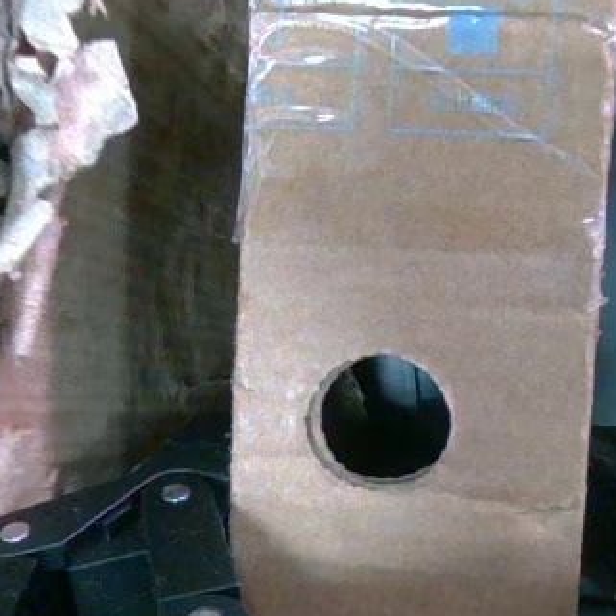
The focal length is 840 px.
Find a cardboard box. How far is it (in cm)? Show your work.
Pixel: (415, 281)
Opposite edges: (239, 318), (597, 335)
Span in the image = √((597 − 239)² + (335 − 318)²) = 358 px
Real span ≈ 5.0 cm
Distance from the camera = focal length × real span / span in the image = 840 × 5.0 / 358 = 11.7 cm
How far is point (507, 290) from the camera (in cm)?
11.6
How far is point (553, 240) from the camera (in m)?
0.115
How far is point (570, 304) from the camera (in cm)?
11.5
